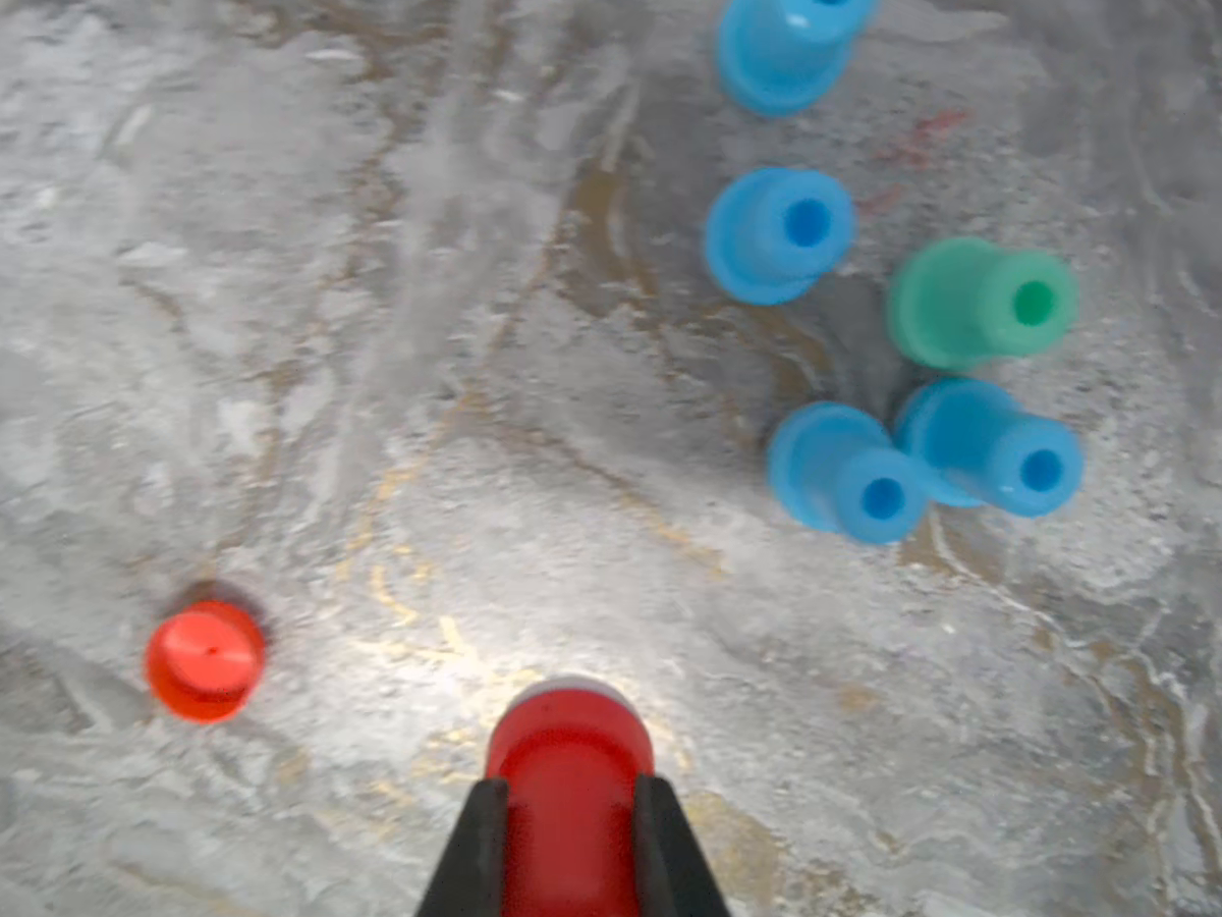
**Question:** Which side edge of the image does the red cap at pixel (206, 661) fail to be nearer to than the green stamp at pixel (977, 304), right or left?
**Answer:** right

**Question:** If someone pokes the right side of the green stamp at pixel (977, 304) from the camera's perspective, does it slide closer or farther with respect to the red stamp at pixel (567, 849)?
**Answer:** closer

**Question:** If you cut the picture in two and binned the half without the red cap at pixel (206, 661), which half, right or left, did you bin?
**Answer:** right

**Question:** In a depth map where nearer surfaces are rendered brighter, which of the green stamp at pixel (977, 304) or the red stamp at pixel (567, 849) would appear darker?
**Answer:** the green stamp

